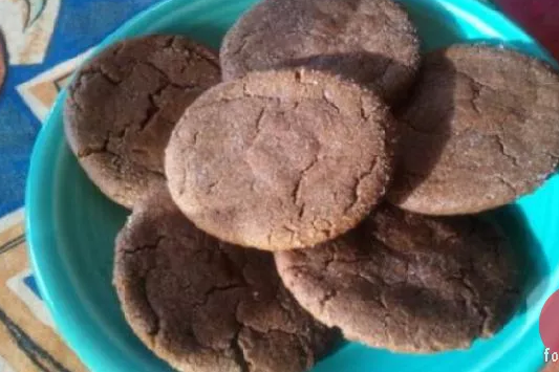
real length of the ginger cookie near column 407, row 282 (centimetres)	7.2
